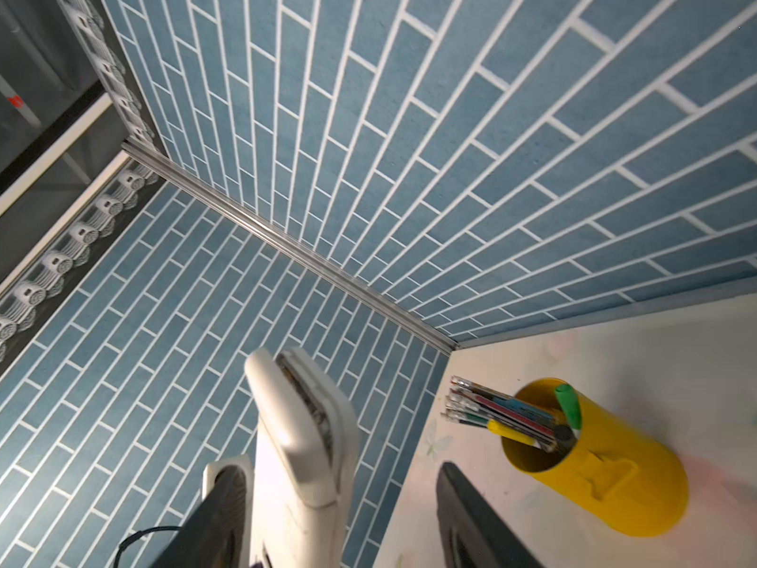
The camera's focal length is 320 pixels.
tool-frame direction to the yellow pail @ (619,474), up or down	Down.
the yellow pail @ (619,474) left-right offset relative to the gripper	24.1 cm right.
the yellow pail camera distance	26.9 cm.
